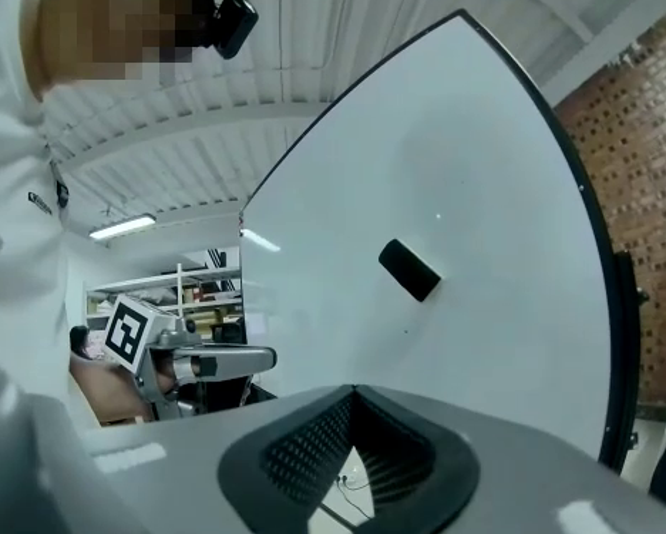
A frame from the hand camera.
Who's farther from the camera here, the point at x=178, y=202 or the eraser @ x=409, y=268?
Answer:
The point at x=178, y=202
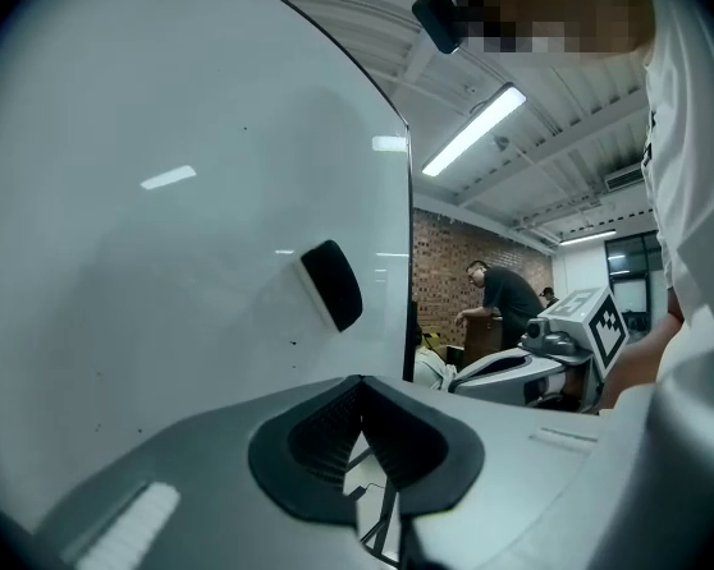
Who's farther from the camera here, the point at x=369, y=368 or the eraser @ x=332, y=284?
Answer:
The point at x=369, y=368
